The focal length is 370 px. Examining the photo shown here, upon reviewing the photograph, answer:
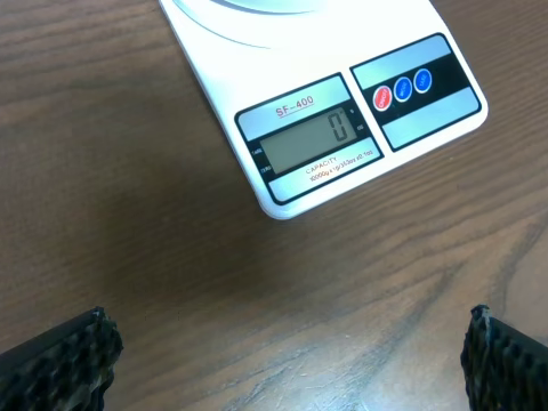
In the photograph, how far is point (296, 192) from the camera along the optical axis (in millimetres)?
195

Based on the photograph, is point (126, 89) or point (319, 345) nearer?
point (319, 345)

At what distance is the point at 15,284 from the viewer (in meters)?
0.190

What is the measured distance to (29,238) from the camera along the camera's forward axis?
0.197 meters

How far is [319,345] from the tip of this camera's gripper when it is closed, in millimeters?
104

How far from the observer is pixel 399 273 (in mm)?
202

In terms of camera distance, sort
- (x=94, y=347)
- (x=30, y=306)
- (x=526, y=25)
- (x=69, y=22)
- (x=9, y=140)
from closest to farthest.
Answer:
(x=94, y=347)
(x=30, y=306)
(x=9, y=140)
(x=69, y=22)
(x=526, y=25)

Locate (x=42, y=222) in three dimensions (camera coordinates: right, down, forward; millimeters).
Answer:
(-121, 9, 199)

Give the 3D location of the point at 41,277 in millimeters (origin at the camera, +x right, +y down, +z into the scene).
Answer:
(-117, 37, 192)

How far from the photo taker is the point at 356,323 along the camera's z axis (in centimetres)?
19.4

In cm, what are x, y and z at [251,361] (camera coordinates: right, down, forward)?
(-1.1, 7.8, 18.6)

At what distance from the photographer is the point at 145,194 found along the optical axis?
0.206 m

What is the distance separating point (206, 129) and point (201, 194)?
0.039 m

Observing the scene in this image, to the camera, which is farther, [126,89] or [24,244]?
[126,89]

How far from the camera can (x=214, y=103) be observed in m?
0.199

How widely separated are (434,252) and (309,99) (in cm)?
11.1

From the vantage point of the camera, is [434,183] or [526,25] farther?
[526,25]

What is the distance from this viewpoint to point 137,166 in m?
0.210

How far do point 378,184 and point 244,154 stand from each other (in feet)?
0.263

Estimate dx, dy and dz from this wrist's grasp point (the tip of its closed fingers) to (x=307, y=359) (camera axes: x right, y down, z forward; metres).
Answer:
(0.013, 0.044, 0.093)

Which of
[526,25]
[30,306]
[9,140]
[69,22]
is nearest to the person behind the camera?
[30,306]

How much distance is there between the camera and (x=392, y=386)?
7.34 inches

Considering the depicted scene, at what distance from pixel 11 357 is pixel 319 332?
146 mm

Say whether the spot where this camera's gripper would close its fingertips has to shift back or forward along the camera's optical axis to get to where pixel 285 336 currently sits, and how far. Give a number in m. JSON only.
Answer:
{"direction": "forward", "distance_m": 0.095}

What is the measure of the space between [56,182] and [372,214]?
6.87 inches

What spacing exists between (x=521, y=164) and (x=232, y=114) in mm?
180

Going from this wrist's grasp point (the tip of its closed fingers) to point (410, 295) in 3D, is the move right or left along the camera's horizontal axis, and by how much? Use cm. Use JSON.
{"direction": "right", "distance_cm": 7.0}
